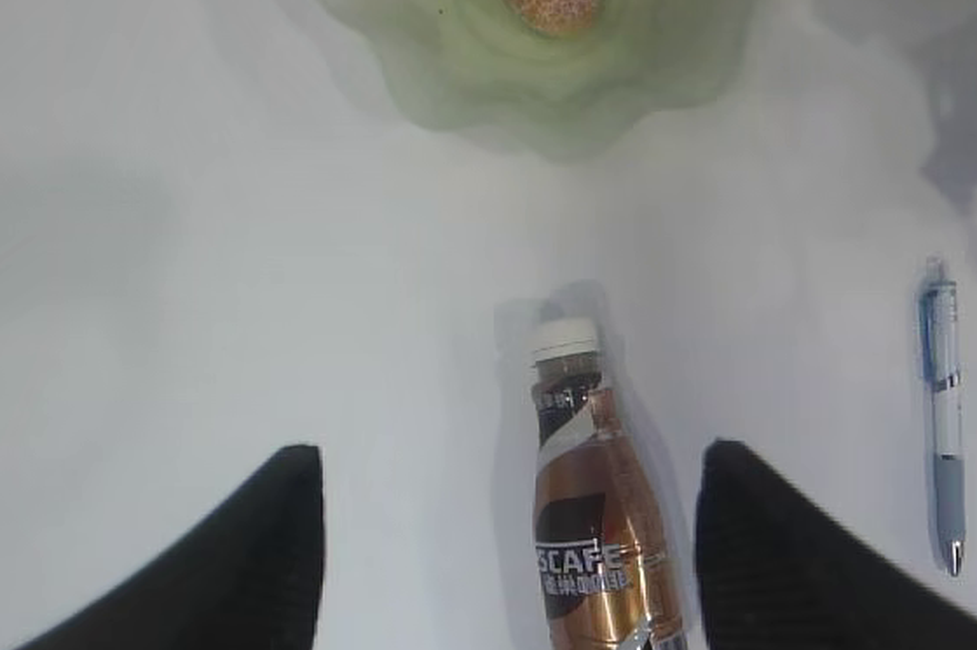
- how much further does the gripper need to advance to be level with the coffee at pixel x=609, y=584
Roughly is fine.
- 19 centimetres
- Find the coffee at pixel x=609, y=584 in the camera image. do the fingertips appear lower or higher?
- higher
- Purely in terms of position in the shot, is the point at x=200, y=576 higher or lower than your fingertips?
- lower
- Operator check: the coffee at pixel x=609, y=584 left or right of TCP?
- right
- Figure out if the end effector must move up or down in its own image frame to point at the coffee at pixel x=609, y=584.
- down
